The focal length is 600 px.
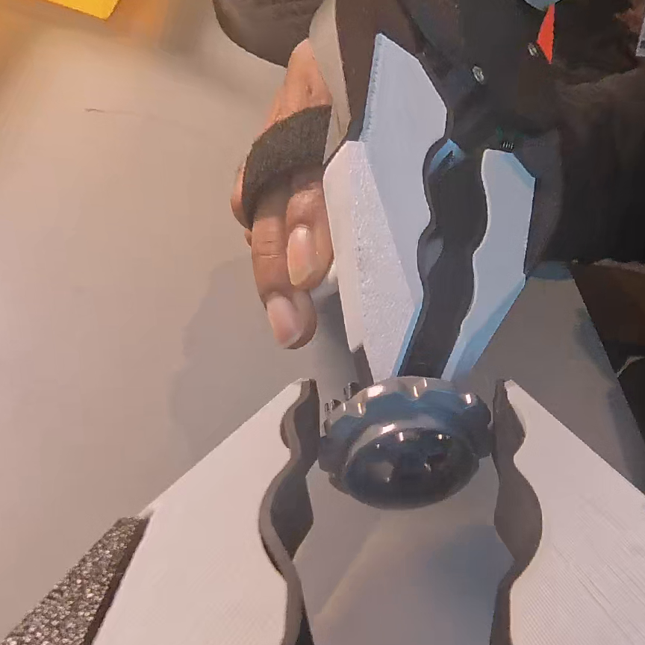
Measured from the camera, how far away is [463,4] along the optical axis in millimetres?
203

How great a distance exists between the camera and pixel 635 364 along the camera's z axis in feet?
1.098

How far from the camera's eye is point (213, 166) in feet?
1.184

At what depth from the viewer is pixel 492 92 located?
19.6 cm

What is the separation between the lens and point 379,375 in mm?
139

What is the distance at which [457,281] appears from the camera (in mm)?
165

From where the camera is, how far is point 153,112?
0.383 meters
